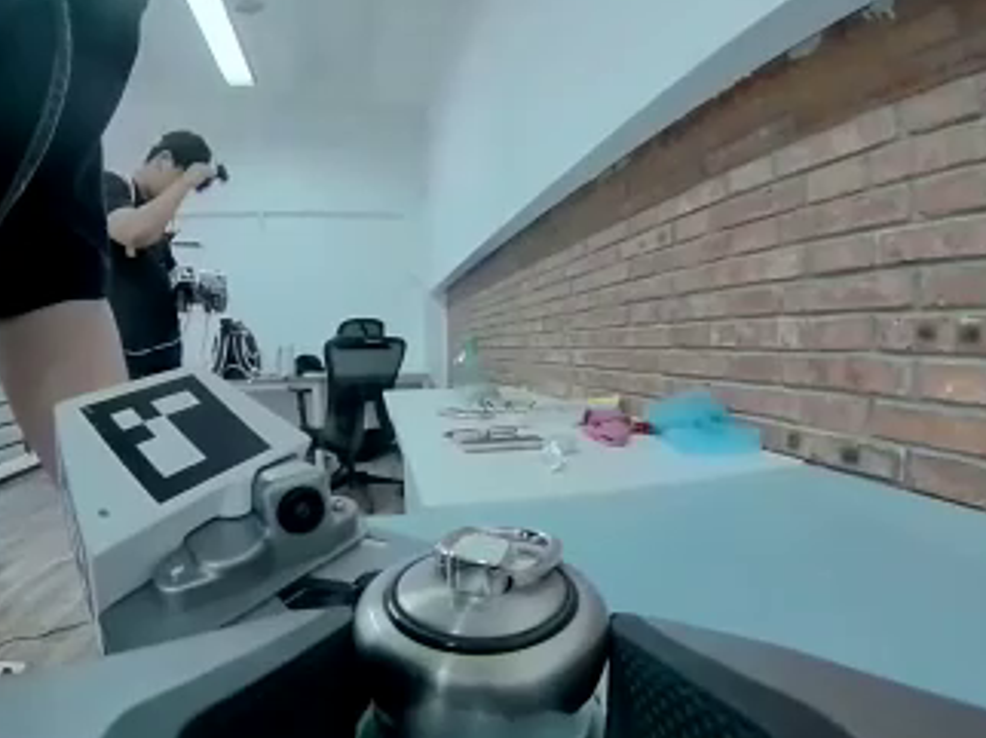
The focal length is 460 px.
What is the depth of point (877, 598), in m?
0.28
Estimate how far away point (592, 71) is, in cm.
92.3
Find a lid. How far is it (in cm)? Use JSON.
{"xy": [494, 589], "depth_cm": 8.4}
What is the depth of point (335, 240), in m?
3.63
